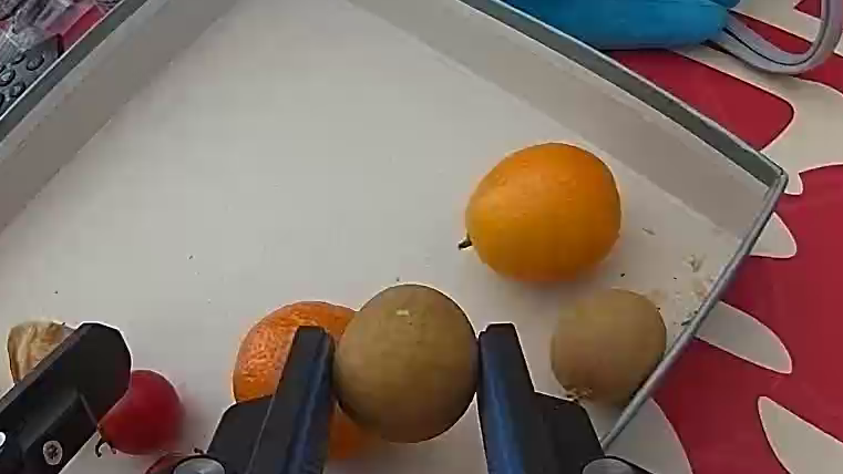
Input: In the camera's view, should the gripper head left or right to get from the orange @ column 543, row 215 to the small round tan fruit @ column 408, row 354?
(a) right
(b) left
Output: (b) left
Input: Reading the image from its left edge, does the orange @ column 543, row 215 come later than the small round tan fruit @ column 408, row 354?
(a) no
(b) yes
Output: (b) yes
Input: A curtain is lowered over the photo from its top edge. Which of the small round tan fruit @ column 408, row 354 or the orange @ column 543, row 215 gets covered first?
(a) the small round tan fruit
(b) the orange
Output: (b) the orange
